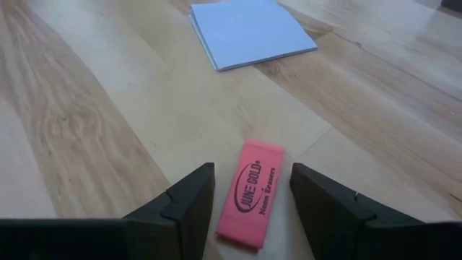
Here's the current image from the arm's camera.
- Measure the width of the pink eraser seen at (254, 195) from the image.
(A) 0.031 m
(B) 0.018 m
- (B) 0.018 m
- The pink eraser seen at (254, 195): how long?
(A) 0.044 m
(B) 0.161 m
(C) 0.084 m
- (A) 0.044 m
